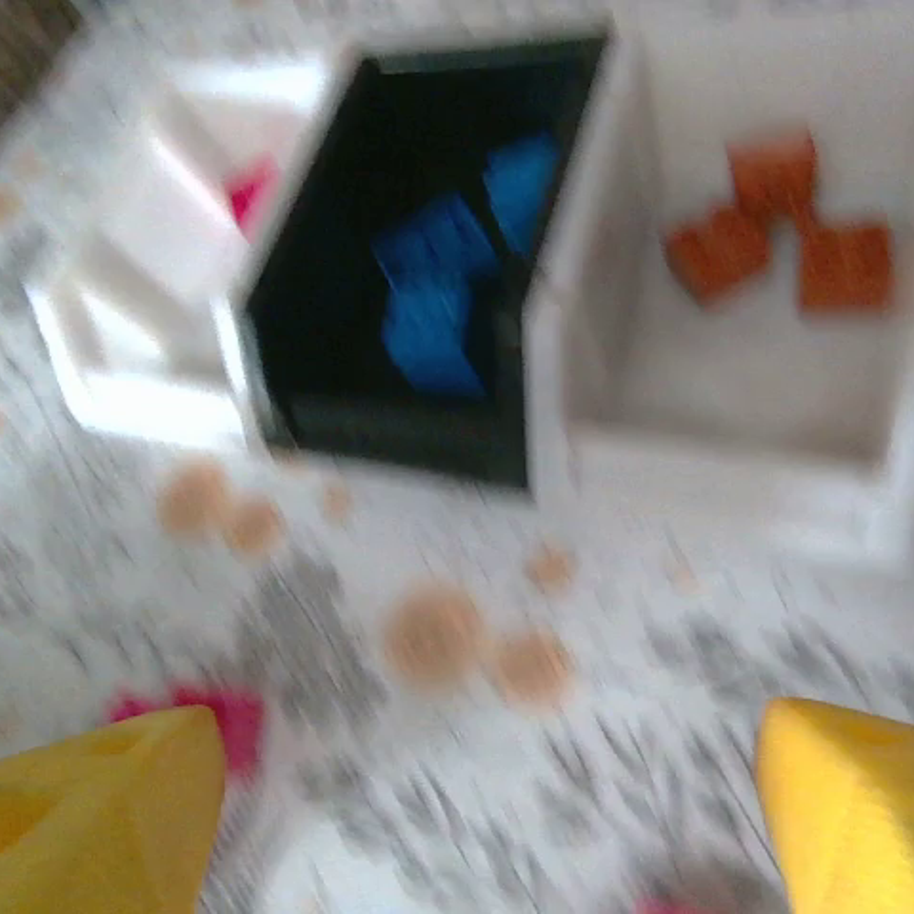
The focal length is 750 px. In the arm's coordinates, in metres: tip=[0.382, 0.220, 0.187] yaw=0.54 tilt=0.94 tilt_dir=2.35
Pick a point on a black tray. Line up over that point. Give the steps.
Black tray: pixel (381, 429)
Where the gripper would land: (654, 790)
Gap right in the image ≈ -0.084 m
Gap up in the image ≈ 0.128 m
Image right, in the arm's axes = (cos(yaw), sin(yaw)) = (cos(0.54), sin(0.54)) = (0.858, 0.514)
Image up, in the arm's axes = (-sin(yaw), cos(yaw)) = (-0.514, 0.858)
Move = gap right × image right + gap up × image up = -0.084 × (0.858, 0.514) + 0.128 × (-0.514, 0.858) = (-0.138, 0.067) m
Goal = tip + move = (0.382, 0.220) + (-0.138, 0.067) = (0.244, 0.287) m
Length of the move = √((-0.138)² + 0.067²) = 0.153 m
Lined up to begin with (within 0.02 m)? 0.153 ≥ 0.02, so no
